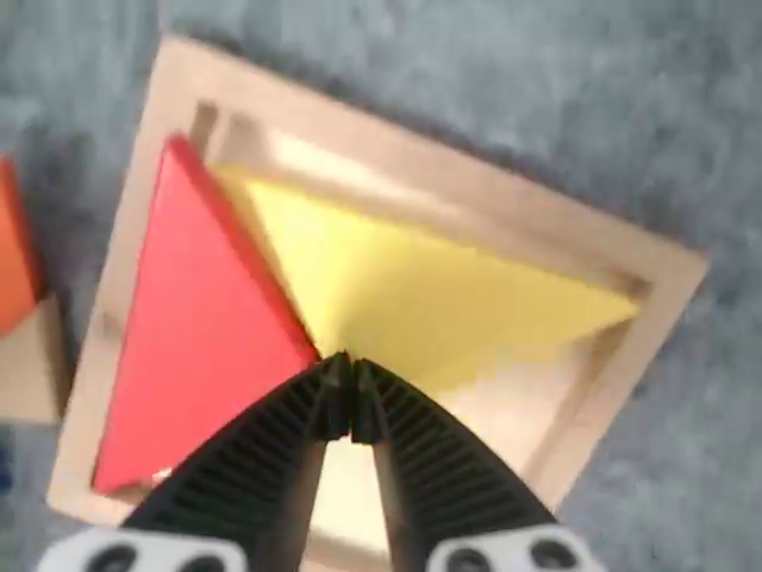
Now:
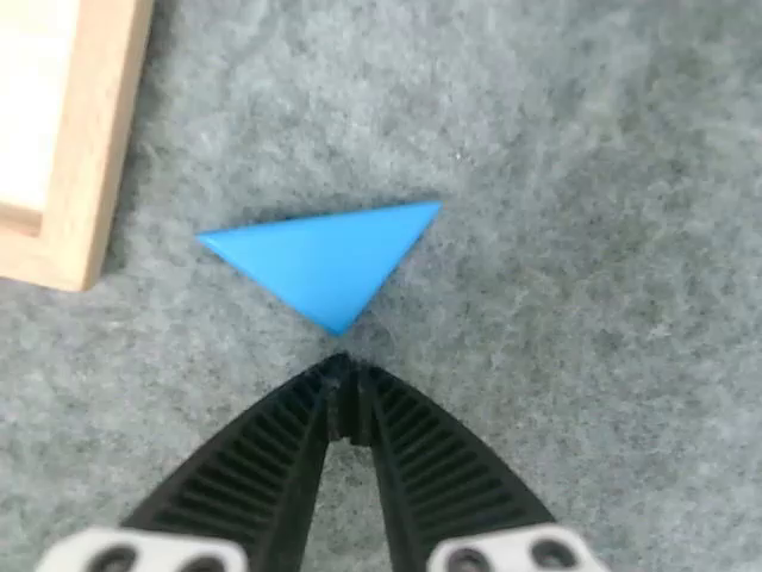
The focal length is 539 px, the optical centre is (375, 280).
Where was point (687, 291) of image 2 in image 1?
out of view
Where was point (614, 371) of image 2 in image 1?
out of view
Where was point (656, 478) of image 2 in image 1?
out of view
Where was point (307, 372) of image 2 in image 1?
on the gripper
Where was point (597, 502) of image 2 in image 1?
out of view
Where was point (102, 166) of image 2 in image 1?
out of view
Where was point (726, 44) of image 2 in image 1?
out of view
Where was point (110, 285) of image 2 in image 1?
out of view
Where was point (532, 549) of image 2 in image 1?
on the gripper
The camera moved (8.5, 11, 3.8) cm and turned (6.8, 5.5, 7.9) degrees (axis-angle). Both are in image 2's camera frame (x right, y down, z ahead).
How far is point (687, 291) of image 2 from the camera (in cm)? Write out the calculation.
In image 1: out of view, so can't triangulate
Estimated depth: about 12.3 cm
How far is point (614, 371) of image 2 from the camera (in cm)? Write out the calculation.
In image 1: out of view, so can't triangulate
Estimated depth: about 12.6 cm
